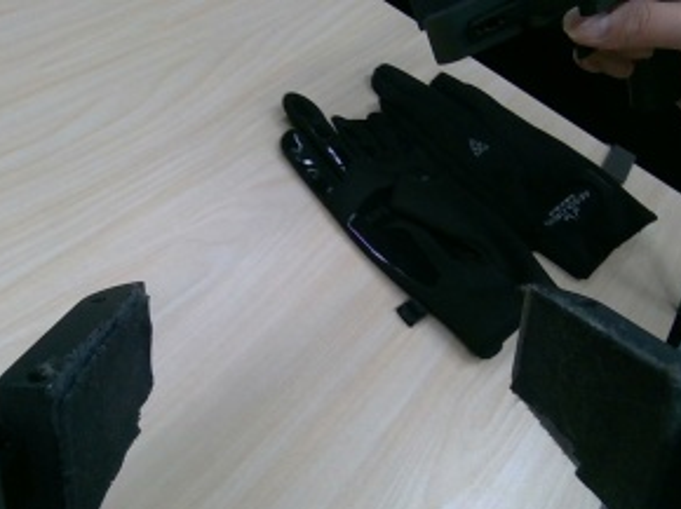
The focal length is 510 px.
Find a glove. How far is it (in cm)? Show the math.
Position in the image: (557, 198)
Opposite edges: (421, 82), (612, 249)
Apparent span = √((612 - 421)² + (249 - 82)²) = 254 px
True span ≈ 18.3 cm
Distance = focal length · true span / apparent span = 510 · 18.3 / 254 = 36.7 cm
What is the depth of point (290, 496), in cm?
22.6
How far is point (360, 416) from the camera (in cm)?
25.3
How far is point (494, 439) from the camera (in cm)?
26.1
